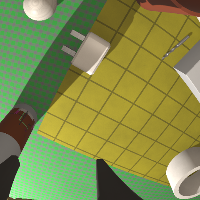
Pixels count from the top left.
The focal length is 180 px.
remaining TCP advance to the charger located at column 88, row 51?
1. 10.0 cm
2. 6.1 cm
1
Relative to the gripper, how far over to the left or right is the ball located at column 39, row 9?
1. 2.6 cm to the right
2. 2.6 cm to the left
2
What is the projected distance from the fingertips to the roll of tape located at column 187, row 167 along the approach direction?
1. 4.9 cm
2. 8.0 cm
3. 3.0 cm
2
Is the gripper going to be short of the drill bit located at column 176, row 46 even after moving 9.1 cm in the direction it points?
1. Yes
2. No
1
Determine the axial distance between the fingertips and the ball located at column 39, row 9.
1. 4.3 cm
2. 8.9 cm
2
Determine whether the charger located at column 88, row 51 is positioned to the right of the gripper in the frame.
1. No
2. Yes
2
